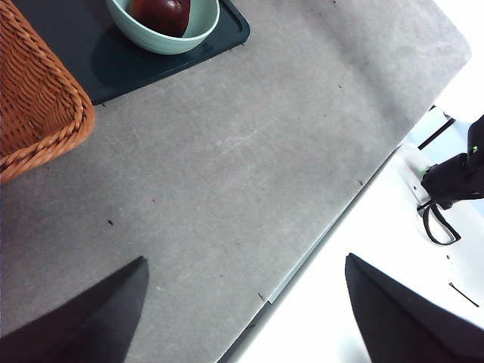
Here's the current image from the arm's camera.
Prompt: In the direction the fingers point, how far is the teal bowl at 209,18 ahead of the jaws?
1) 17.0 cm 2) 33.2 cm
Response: 2

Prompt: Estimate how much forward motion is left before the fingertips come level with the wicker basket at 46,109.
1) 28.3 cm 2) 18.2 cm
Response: 2

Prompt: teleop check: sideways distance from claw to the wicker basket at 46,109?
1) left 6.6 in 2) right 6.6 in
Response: 1

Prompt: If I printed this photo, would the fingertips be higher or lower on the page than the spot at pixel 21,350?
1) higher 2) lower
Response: 1

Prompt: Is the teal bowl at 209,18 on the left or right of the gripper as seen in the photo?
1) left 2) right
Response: 1

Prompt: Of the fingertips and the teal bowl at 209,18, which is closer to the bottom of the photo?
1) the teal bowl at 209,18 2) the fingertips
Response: 2

